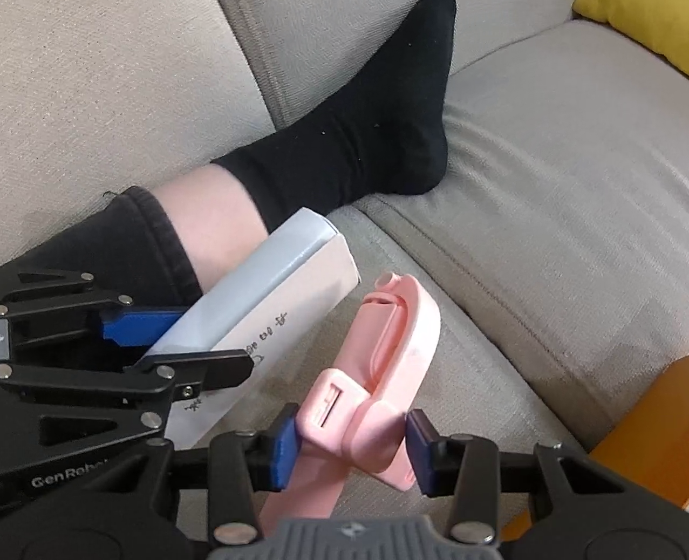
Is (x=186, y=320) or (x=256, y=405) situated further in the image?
(x=256, y=405)

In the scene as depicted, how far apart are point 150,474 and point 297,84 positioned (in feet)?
1.014

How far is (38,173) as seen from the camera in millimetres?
207

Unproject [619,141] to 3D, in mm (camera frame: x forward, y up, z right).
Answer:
(295, 135, 248)

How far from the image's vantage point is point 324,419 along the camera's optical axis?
0.125m

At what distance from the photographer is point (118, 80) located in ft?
0.710

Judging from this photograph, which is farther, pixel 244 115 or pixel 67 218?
pixel 244 115

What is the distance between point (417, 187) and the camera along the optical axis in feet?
0.966

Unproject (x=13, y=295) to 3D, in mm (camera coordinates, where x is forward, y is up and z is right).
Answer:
(136, -2, -146)

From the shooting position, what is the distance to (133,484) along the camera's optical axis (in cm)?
6.9

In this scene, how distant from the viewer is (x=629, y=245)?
0.248 m

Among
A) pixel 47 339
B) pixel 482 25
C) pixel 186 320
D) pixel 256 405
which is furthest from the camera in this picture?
pixel 482 25

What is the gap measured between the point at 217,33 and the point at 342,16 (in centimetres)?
10.3

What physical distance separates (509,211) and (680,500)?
22.2cm

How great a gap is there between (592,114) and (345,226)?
267 millimetres

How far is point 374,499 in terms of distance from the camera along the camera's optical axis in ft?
0.657

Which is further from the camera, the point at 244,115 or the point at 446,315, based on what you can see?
the point at 244,115

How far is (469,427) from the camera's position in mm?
218

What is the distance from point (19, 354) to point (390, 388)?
156 mm

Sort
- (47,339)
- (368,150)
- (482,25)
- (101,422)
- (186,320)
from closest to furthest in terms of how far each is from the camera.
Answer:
(101,422) → (47,339) → (186,320) → (368,150) → (482,25)

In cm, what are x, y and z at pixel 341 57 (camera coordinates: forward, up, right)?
(30.7, 18.9, -0.4)

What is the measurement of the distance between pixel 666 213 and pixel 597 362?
0.157 m

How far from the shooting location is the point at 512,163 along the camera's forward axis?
0.958ft
